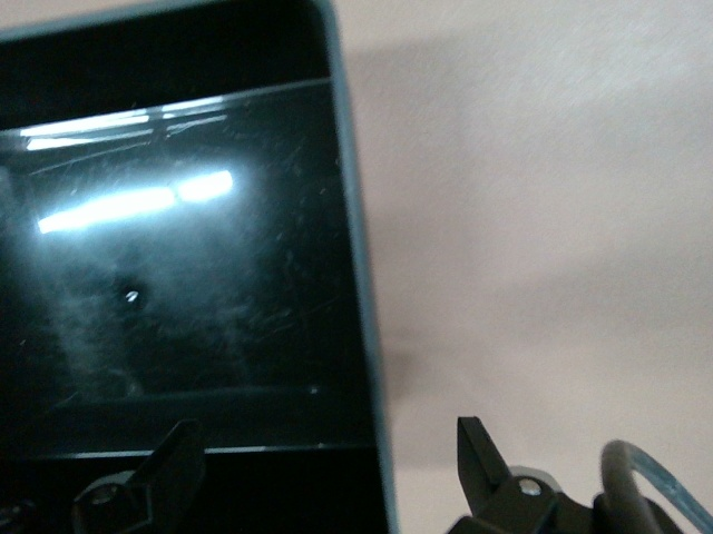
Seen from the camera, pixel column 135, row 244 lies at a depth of 0.265 m.
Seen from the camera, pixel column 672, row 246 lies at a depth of 0.234 m.
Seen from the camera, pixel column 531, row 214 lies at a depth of 0.239 m.
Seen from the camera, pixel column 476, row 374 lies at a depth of 0.265 m.
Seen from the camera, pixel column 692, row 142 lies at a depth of 0.221 m.
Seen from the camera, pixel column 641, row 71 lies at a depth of 0.216 m.
